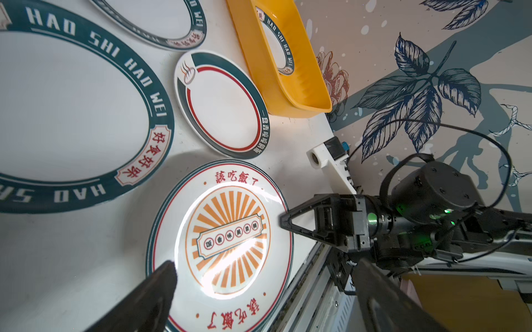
In this photo, the way the plastic bin @ column 293, row 106 must go, left or right, to reach the green-rimmed plate @ column 72, row 114 is left.
The gripper backs away from the sunburst plate @ column 224, row 244 by moving to the right.
The way the green-rimmed plate @ column 72, row 114 must go, vertically in the frame, to land at the sunburst plate @ column 224, row 244 is down.
Pushing the plastic bin @ column 293, row 106 to the sunburst plate @ column 224, row 244 moves it, in depth from the camera, closer
